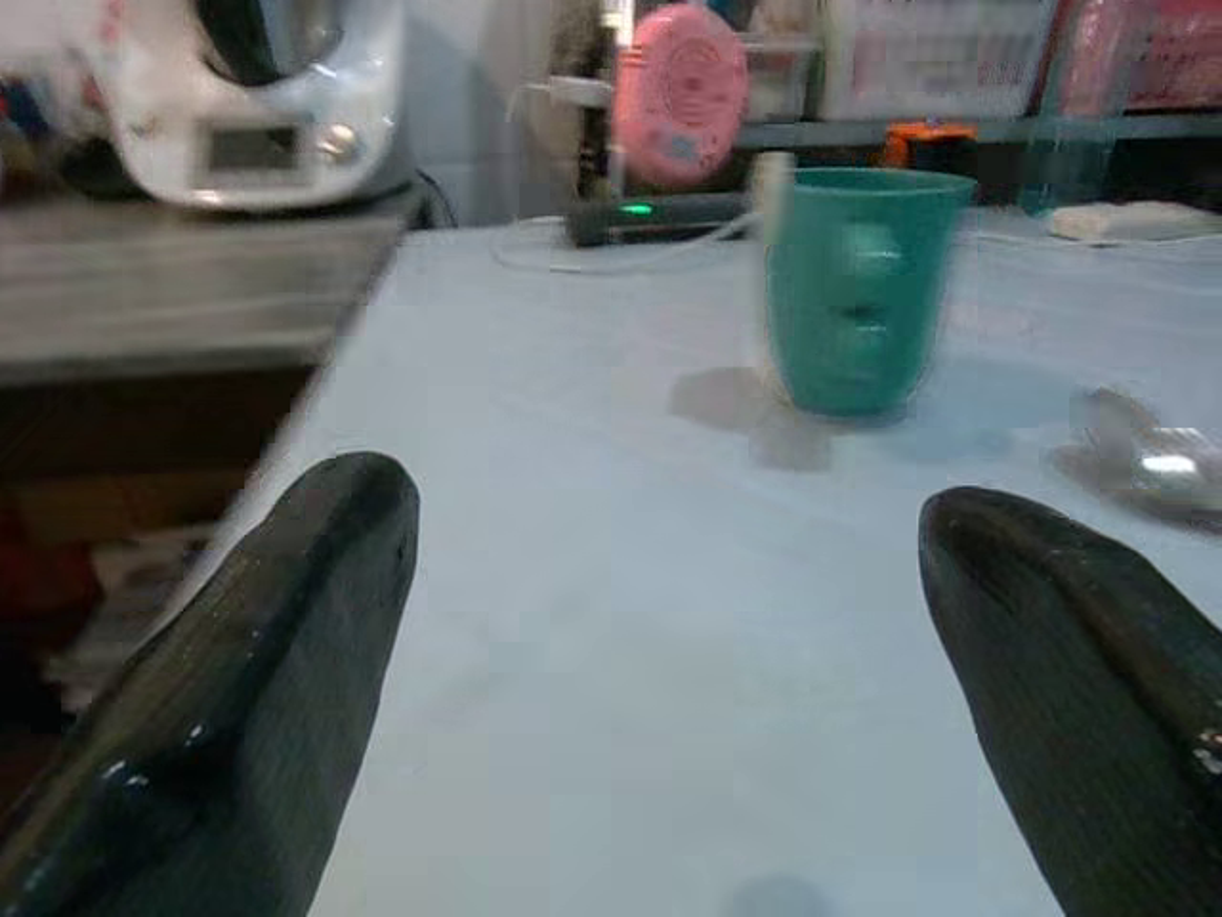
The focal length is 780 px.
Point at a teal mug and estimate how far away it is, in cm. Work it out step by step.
Pixel: (854, 285)
Endpoints: (764, 261), (939, 309)
Apparent size = √((939 − 764)² + (309 − 261)²) = 181 px
Real size ≈ 7.0 cm
Distance = focal length × real size / apparent size = 780 × 7.0 / 181 = 30.2 cm
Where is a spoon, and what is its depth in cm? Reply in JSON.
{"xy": [1154, 465], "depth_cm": 26.3}
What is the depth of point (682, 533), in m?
0.26
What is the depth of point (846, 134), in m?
0.79
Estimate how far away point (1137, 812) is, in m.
0.06
